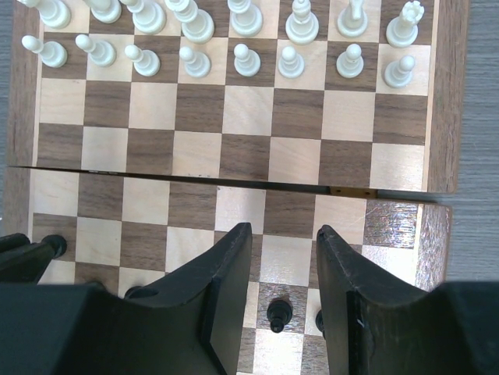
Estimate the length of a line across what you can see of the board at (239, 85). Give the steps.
Physical size ~ 28.5 cm
Endpoints: (11, 75), (462, 96)
Size in pixels = sqrt((462 - 11)**2 + (96 - 75)**2) = 451 px
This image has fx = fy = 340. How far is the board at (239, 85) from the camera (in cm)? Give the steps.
Depth = focal length * physical size / size in pixels = 340 * 28.5 / 451 = 21.5 cm
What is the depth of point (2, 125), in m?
0.247
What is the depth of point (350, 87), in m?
0.202
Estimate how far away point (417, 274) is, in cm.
20.3
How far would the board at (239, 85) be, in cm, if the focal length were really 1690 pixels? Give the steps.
Depth = focal length * physical size / size in pixels = 1690 * 28.5 / 451 = 106.8 cm
